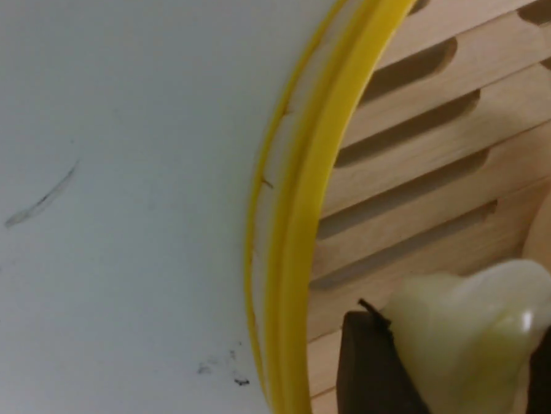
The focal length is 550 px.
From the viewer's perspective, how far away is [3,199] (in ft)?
0.464

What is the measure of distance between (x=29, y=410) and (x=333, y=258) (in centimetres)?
9.5

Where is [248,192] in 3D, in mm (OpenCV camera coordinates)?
(-7, -4, 152)

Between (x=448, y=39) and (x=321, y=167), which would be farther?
(x=448, y=39)

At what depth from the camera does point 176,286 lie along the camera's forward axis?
0.152 m

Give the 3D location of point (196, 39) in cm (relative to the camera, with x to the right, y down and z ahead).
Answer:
(-2.1, -4.4, 14.6)

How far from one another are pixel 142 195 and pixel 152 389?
0.184 feet

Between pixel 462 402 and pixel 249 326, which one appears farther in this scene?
pixel 249 326

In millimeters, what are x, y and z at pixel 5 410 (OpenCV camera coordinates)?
(-75, 57, 150)

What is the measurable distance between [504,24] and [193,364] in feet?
0.407

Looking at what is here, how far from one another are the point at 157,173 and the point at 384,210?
0.201 ft

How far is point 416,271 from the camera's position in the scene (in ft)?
0.502

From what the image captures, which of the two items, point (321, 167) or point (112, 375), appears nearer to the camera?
point (321, 167)

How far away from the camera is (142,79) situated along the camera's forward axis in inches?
5.74

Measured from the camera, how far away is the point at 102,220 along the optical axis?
14.5cm

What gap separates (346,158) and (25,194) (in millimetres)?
85

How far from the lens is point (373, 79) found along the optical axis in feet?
0.477

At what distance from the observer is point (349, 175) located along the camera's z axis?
0.147 metres

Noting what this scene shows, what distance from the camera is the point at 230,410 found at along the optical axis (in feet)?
0.532

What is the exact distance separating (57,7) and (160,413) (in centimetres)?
11.4

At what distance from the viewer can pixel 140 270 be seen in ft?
0.490
